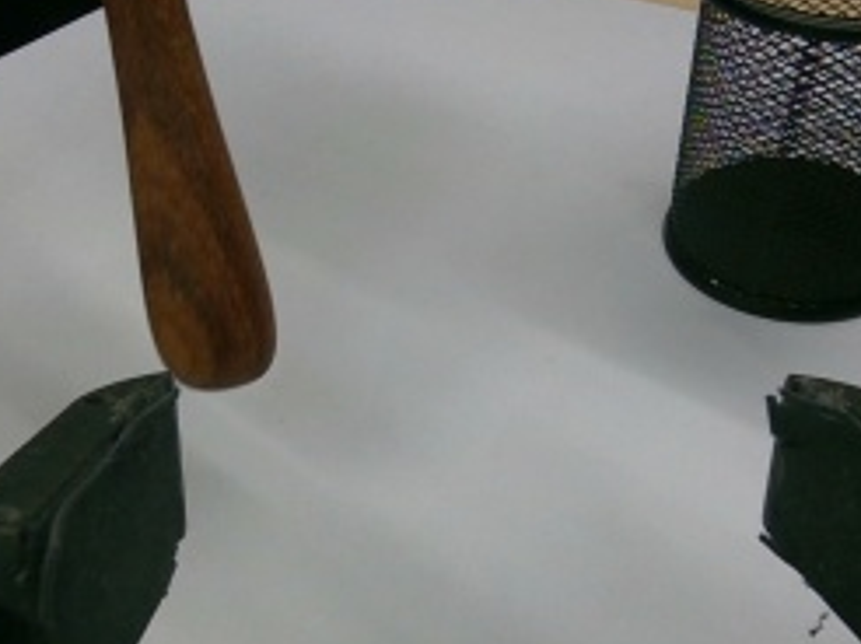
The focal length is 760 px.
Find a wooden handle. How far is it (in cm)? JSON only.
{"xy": [211, 316], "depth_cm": 18.0}
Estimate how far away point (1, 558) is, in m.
0.062
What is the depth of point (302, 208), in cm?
31.6
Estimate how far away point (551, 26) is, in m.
0.395
